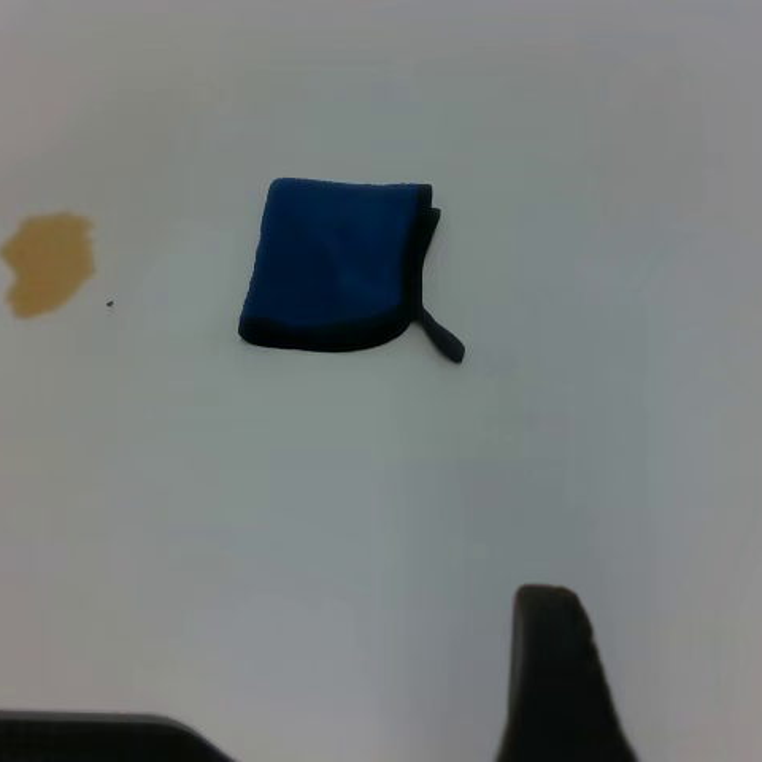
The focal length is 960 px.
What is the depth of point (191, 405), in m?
0.550
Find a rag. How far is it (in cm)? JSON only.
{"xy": [337, 286], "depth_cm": 57.9}
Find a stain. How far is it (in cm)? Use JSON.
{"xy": [48, 264], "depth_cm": 60.8}
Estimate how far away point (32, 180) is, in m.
0.646
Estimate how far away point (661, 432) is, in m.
0.530
